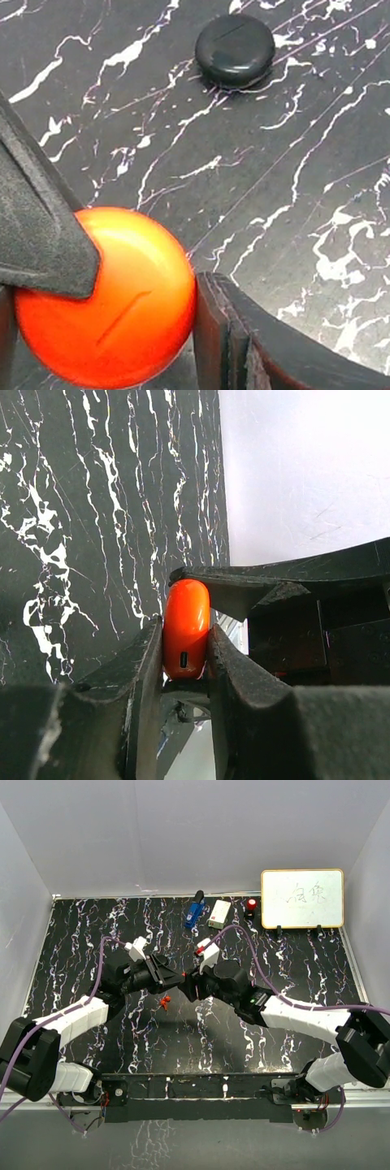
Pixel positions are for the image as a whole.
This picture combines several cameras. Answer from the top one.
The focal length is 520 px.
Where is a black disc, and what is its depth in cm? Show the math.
Pixel: (233, 49)
Edges: (195, 51), (274, 51)
Span in the image = 274 − 195 = 79 px
Physical span ≈ 4.8 cm
Depth = focal length × physical span ÷ span in the image = 520 × 4.8 ÷ 79 = 31.6 cm
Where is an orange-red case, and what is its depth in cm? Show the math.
Pixel: (107, 296)
Edges: (58, 374), (166, 231)
Span in the image = √((166 − 58)² + (374 − 231)²) = 179 px
Physical span ≈ 4.8 cm
Depth = focal length × physical span ÷ span in the image = 520 × 4.8 ÷ 179 = 13.9 cm
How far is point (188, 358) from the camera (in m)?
0.28
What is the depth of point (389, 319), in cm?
26.7
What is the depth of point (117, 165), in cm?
32.3
